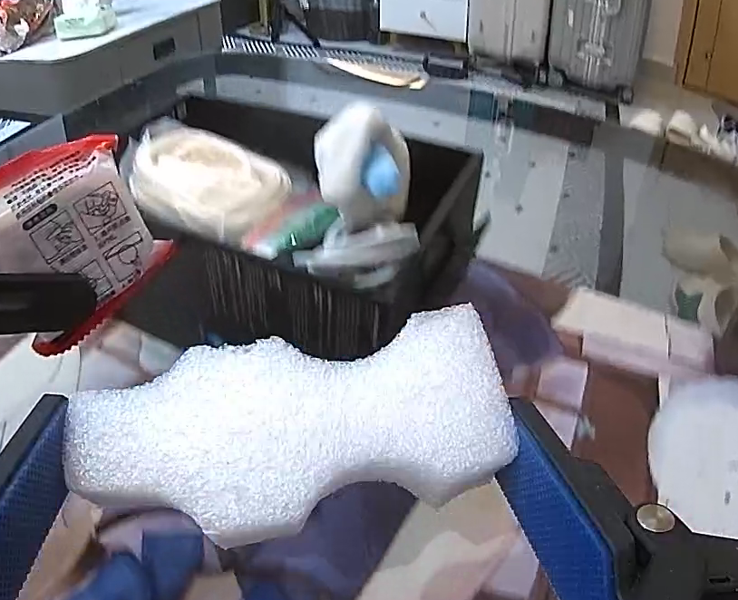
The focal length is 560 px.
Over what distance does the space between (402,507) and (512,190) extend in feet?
0.905

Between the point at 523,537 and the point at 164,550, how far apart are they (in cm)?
13.1

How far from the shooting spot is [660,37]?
1964 mm

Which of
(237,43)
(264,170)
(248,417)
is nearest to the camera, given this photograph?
(248,417)

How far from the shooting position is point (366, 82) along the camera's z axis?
1.862 feet

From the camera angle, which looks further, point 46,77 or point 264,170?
point 46,77

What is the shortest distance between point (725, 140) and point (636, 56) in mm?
482

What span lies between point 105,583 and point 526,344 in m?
0.212

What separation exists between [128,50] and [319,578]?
1.217m

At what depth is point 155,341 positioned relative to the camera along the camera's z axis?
25.3 centimetres

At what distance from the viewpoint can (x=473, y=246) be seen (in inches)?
11.03

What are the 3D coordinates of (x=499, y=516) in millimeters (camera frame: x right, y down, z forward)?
(51, 82, 198)

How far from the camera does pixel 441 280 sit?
23.4 cm

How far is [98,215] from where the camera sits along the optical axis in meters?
0.157

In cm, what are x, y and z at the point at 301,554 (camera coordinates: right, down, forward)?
(-2.1, 9.0, 18.2)

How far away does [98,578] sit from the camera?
163mm

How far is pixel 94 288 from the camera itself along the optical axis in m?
0.163

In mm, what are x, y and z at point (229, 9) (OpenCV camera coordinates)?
(-590, -1292, 2181)

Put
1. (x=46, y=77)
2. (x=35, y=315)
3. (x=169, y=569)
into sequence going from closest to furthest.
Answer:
(x=35, y=315) → (x=169, y=569) → (x=46, y=77)

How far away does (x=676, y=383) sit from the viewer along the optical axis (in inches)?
9.81

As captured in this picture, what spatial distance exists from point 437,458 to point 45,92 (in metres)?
1.231

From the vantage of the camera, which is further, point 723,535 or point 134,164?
point 134,164

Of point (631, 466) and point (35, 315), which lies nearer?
point (35, 315)
